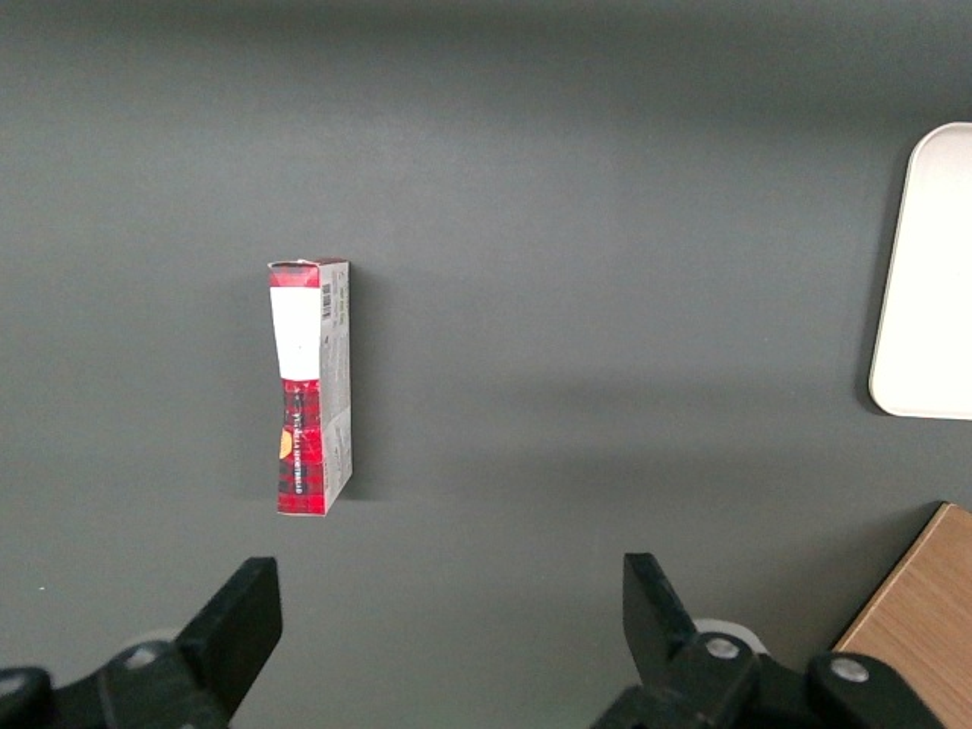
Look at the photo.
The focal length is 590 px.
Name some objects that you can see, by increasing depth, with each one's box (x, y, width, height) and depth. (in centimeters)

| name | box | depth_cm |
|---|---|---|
| red and white box | [269, 258, 83, 257] | 43.4 |
| white tray | [870, 123, 102, 296] | 54.4 |
| brown wooden block | [834, 504, 138, 225] | 54.8 |

